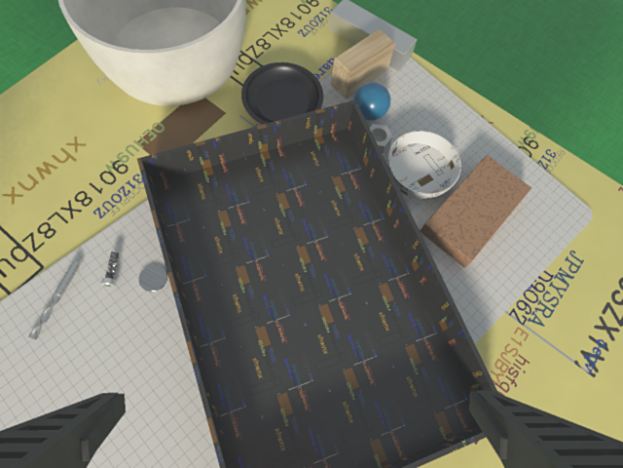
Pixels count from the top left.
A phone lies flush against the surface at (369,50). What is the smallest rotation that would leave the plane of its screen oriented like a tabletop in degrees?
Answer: 0
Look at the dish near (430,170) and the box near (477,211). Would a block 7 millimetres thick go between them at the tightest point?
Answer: No
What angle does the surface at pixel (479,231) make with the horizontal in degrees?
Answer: 0
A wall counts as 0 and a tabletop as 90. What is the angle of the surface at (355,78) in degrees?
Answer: 0
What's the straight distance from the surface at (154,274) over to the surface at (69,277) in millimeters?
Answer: 74
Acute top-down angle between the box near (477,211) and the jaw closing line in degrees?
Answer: 47
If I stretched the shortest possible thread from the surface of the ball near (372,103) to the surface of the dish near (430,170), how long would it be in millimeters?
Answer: 32
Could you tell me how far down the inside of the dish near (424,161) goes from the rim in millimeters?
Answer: 16
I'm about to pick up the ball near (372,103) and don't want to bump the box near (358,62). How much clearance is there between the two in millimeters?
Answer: 10
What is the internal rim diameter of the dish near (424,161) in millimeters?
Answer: 72
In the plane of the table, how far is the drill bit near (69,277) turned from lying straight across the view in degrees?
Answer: 70
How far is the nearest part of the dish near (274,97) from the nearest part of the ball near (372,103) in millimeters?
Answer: 32
